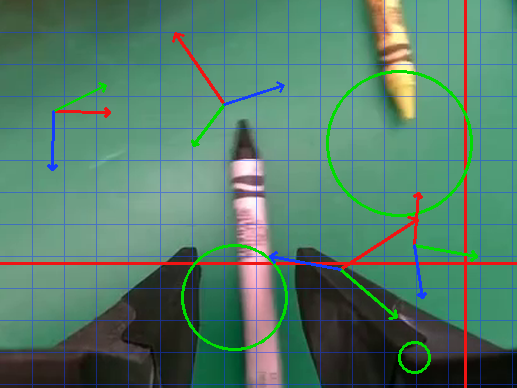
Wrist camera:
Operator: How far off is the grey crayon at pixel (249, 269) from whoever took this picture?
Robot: 11.5 cm.
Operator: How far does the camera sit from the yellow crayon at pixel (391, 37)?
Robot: 13.5 cm.
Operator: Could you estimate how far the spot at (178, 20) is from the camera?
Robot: 13.2 cm.
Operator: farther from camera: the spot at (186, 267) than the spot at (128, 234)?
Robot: No.
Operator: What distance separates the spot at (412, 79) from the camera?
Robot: 13.2 cm.
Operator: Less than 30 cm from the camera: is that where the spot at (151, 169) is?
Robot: Yes.
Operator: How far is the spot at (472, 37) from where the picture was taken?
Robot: 14.6 cm.
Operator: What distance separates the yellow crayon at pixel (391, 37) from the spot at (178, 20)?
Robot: 6.9 cm.
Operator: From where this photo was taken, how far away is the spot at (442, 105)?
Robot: 13.9 cm.
